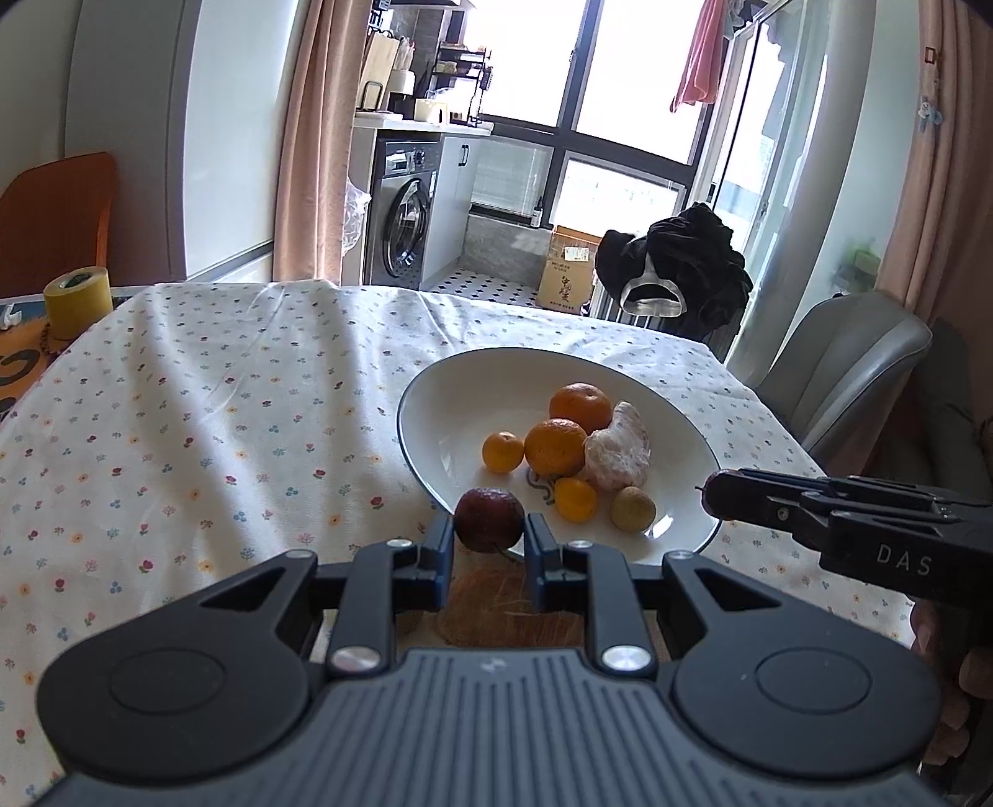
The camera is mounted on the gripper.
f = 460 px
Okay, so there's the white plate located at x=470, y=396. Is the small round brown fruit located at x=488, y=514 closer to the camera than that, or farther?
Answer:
closer
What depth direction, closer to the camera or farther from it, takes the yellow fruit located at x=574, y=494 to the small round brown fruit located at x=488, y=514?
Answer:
closer
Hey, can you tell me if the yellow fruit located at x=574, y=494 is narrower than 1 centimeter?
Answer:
no
